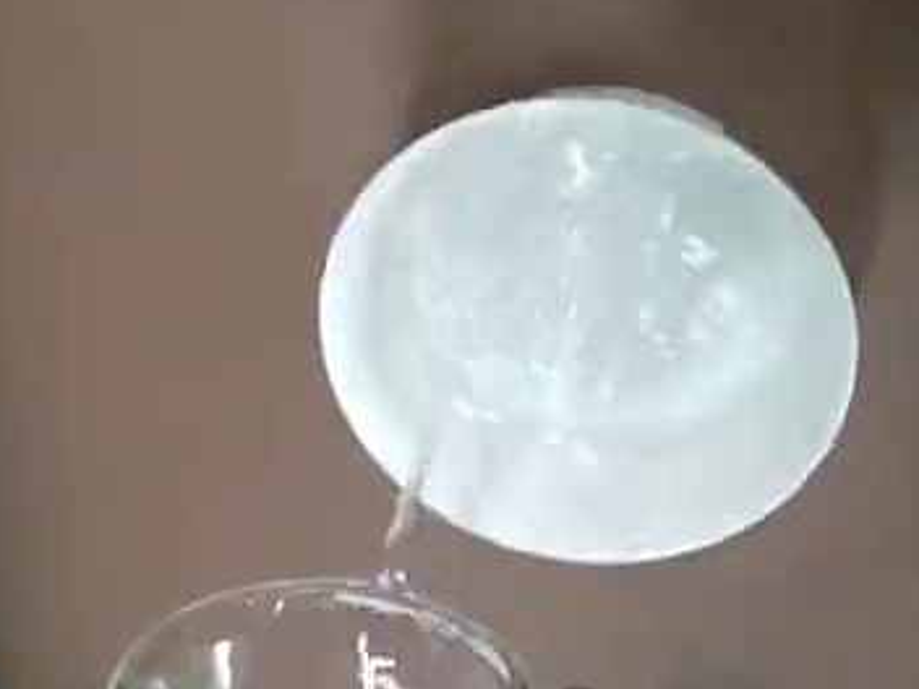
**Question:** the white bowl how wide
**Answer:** 117 millimeters

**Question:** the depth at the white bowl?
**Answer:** 237 millimeters

